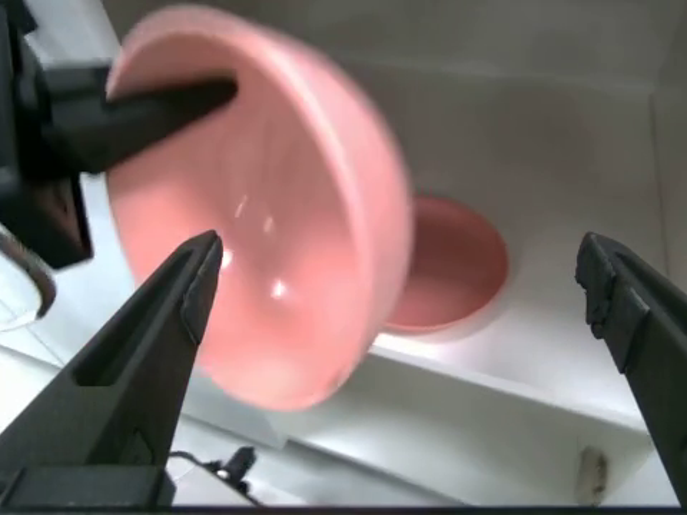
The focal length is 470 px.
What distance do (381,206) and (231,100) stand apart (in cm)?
9.5

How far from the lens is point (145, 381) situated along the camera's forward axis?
0.08 metres

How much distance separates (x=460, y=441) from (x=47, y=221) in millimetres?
538

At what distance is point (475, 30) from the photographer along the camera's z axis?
584 millimetres

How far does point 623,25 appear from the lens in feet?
1.67

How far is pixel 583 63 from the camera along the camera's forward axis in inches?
21.98

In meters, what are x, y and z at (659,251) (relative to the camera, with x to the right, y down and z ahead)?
(0.276, -0.005, 0.390)

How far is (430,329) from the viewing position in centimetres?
36.0

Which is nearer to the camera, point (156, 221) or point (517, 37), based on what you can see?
point (156, 221)

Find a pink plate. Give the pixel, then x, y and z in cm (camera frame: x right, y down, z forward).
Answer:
[455, 265], at (9.7, 0.7, 39.8)

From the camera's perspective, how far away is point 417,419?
1.967 ft

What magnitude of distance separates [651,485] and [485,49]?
1.690 ft

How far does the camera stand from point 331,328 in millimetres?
192

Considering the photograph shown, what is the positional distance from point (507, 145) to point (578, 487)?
1.195 feet

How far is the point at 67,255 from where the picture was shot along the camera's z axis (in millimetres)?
177

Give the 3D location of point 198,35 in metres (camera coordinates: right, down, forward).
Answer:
(-0.045, -0.069, 0.146)

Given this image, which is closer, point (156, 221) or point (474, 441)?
point (156, 221)

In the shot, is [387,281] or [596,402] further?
[596,402]

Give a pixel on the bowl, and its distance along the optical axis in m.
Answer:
(258,245), 0.221 m
